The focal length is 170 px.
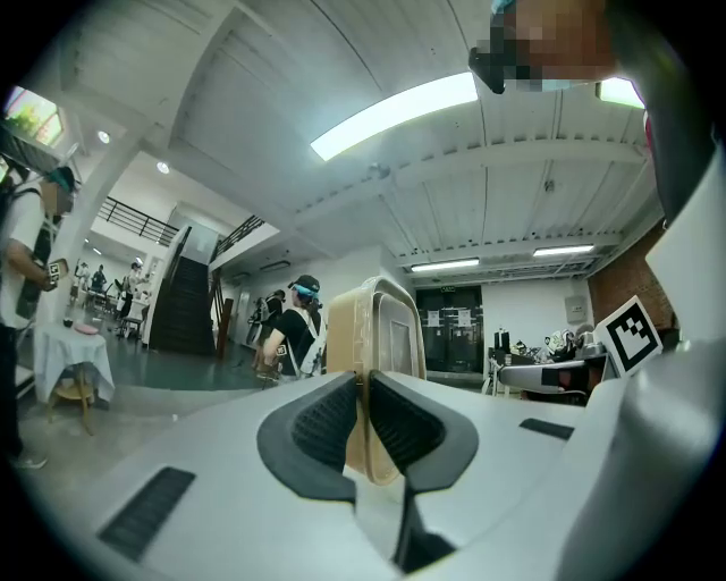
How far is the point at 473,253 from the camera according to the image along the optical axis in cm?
311.4

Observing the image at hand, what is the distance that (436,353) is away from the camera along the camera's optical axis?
4587mm

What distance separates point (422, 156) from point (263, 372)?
4.003 metres

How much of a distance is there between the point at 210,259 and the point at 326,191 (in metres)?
6.477

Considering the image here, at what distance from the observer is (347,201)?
2.048 metres

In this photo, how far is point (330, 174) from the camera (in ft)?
6.064

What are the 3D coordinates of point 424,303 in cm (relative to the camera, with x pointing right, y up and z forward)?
(197.5, -46.5, 515.2)

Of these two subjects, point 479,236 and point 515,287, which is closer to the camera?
point 479,236

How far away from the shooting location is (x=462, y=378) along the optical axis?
4.029m

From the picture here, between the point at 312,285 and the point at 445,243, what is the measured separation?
2915 mm

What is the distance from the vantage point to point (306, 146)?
4.840 feet

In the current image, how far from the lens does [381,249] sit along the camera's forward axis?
3.276 m

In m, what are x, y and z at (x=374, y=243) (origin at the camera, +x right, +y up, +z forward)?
(0.275, 0.899, 3.356)

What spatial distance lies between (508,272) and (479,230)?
2359mm

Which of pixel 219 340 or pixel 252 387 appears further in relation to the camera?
pixel 219 340

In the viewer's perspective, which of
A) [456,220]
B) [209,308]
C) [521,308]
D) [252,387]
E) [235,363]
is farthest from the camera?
[209,308]

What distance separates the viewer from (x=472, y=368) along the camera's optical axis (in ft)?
13.218
